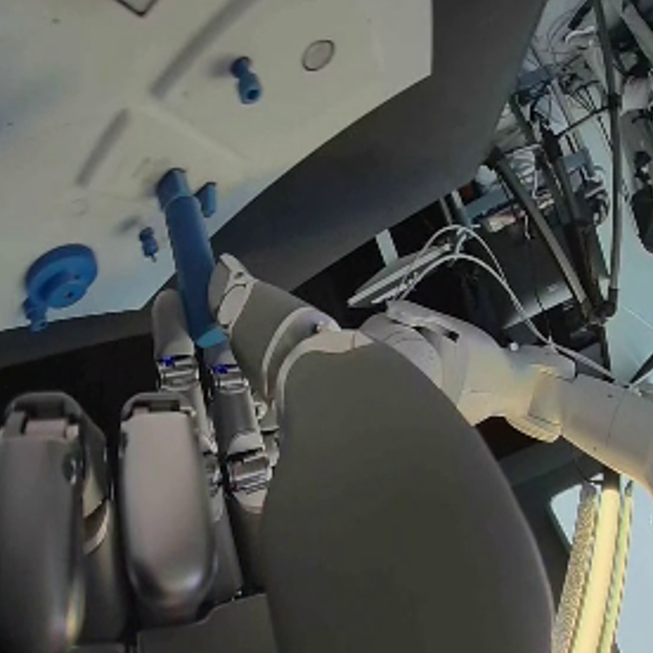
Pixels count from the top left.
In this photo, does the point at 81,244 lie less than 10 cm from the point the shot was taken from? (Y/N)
N
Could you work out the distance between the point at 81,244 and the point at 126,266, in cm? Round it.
about 7 cm
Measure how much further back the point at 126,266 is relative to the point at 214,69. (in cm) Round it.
about 13 cm
